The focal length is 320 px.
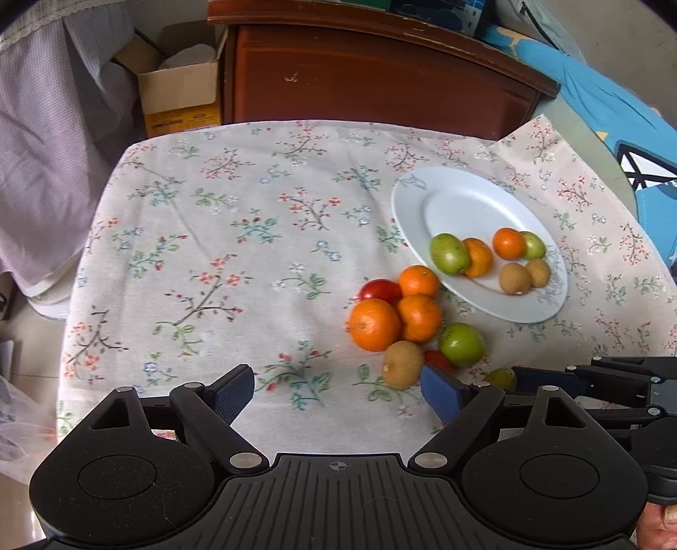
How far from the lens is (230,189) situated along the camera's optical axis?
27.2cm

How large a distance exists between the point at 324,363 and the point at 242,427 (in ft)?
0.209

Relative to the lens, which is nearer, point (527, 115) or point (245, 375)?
point (245, 375)

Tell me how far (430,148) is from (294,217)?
245 mm

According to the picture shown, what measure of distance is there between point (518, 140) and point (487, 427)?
48.3 centimetres

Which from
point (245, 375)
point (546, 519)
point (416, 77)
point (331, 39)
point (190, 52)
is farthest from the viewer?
point (190, 52)

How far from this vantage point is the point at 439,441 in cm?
6.7

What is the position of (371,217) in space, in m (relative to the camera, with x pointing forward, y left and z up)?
(0.275, -0.028, 0.066)

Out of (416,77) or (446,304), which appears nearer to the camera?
(446,304)

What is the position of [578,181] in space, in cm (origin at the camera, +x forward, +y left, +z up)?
(33.1, -33.6, 15.6)

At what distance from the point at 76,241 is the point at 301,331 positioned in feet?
1.505

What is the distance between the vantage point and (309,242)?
0.250 meters

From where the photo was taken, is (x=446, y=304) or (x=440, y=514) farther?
(x=446, y=304)

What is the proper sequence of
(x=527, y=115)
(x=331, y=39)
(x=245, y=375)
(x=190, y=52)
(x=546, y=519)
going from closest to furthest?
(x=546, y=519), (x=245, y=375), (x=331, y=39), (x=527, y=115), (x=190, y=52)

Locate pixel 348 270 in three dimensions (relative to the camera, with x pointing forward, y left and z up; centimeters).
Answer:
(24.0, -0.7, 1.6)

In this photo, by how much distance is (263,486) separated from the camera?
5.1 centimetres

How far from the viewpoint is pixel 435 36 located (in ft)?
0.849

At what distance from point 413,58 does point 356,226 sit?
23.7 centimetres

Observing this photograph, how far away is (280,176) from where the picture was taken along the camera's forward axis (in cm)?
29.4

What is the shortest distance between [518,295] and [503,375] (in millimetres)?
100

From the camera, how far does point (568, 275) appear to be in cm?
29.7

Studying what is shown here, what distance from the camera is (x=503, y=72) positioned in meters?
0.305

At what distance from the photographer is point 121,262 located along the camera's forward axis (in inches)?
7.98
